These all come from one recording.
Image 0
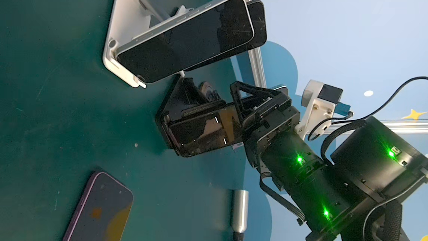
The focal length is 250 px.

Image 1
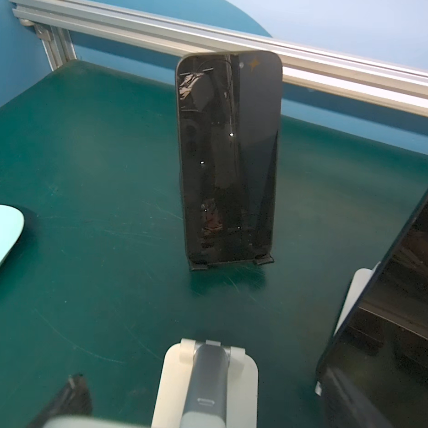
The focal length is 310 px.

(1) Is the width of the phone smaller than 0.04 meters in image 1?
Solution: No.
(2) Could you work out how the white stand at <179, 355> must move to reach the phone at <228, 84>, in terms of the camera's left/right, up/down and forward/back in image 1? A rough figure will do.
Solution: 0.03 meters to the right, then 0.17 meters up, then 0.01 meters back.
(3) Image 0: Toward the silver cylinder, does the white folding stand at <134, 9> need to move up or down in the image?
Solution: Down.
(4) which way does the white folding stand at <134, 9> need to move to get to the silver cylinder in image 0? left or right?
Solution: Right.
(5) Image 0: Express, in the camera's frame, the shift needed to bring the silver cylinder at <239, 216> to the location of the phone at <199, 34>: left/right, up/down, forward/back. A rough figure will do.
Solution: 0.12 meters to the left, then 0.35 meters up, then 0.48 meters back.
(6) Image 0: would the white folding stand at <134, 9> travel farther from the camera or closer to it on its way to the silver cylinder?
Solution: Farther.
